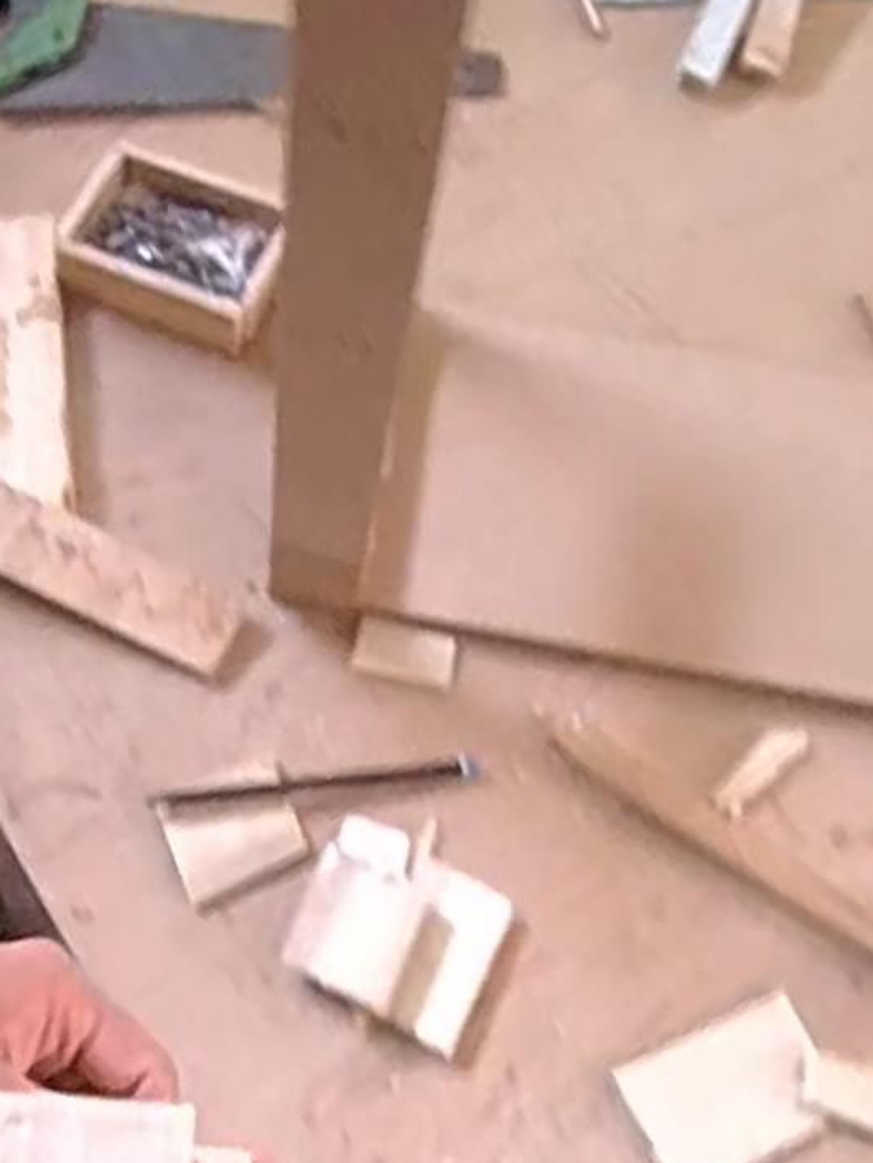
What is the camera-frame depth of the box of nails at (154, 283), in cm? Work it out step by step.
Edge pixels: (61, 219), (272, 305)
Actual size across the line of sight ≈ 13.9 cm
Size in pixels = sqrt((272 - 61)^2 + (305 - 219)^2) = 228 px
Focal length ≈ 1290 px
Depth = focal length * actual size / size in pixels = 1290 * 13.9 / 228 = 78.6 cm
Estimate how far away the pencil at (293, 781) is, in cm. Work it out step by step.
Edge pixels: (154, 796), (478, 767)
Actual size across the line of sight ≈ 16.4 cm
Size in pixels = sqrt((478 - 154)^2 + (796 - 767)^2) = 325 px
Depth = focal length * actual size / size in pixels = 1290 * 16.4 / 325 = 65.1 cm
